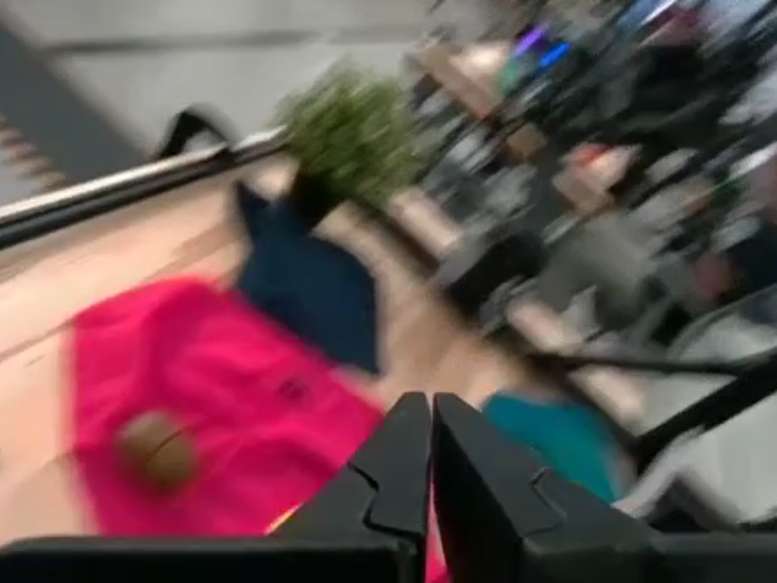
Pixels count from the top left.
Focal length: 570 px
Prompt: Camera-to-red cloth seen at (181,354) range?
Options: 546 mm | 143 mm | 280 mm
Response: 546 mm

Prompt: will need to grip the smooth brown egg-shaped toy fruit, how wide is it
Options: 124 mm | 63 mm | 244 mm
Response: 63 mm

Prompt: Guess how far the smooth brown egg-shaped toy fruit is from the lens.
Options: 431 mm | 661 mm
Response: 431 mm

